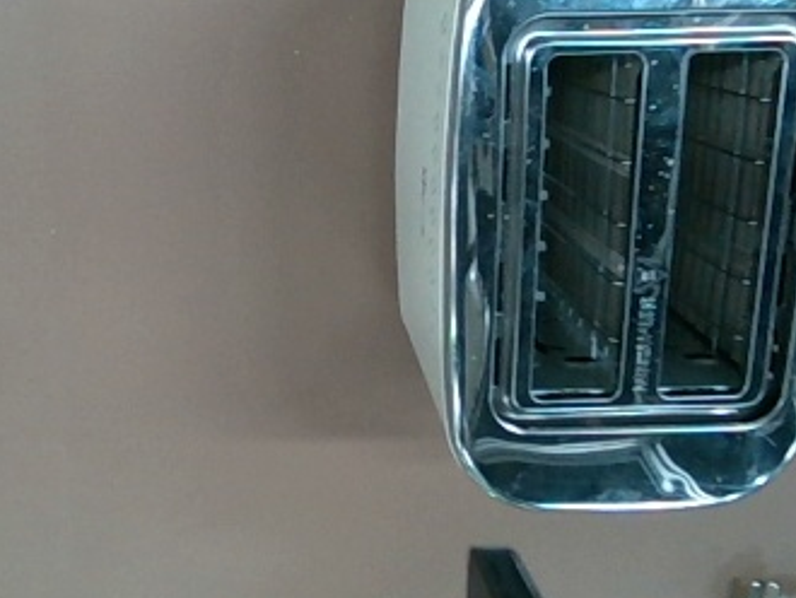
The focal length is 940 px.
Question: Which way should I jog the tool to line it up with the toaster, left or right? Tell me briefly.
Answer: I'd say right.

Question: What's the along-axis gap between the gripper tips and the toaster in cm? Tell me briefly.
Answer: 19.8 cm.

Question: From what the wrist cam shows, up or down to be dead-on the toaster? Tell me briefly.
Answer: Should be up.

